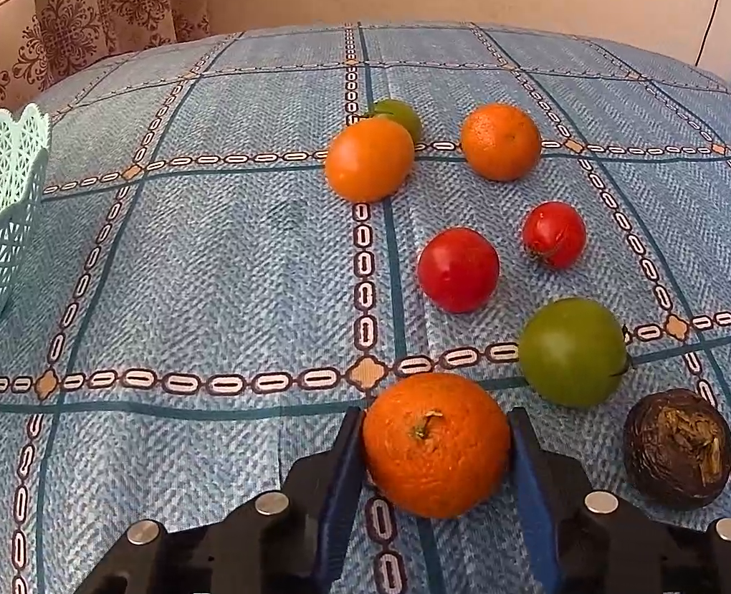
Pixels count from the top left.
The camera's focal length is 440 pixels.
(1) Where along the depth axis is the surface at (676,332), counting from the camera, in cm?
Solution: approximately 14.6 centimeters
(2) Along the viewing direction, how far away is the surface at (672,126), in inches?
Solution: approximately 9.7 inches
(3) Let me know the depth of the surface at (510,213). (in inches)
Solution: approximately 7.6 inches
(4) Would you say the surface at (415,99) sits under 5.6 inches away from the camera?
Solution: no
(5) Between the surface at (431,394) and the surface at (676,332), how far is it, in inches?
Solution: approximately 4.6 inches
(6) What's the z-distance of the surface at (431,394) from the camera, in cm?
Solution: approximately 10.5 centimeters
